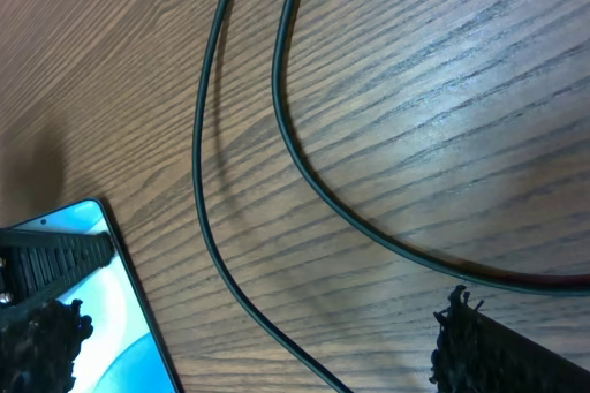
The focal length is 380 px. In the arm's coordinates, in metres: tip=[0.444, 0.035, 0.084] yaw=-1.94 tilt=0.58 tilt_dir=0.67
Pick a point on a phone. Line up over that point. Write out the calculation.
Phone: at (123, 361)
Going straight down, the gripper lands at: (361, 235)
Gap right in the picture ≈ -0.156 m
Gap up in the picture ≈ -0.110 m
Picture right, in the arm's axes = (cos(yaw), sin(yaw)) = (cos(-1.94), sin(-1.94)) = (-0.361, -0.933)
Picture up, in the arm's axes = (-sin(yaw), cos(yaw)) = (0.933, -0.361)
Move = gap right × picture right + gap up × picture up = -0.156 × (-0.361, -0.933) + (-0.110) × (0.933, -0.361) = (-0.046, 0.185) m
New position = tip + move = (0.444, 0.035) + (-0.046, 0.185) = (0.398, 0.220) m
Length of the move = √((-0.046)² + 0.185²) = 0.191 m
Lined up already (within 0.02 m)? 0.191 ≥ 0.02, so no
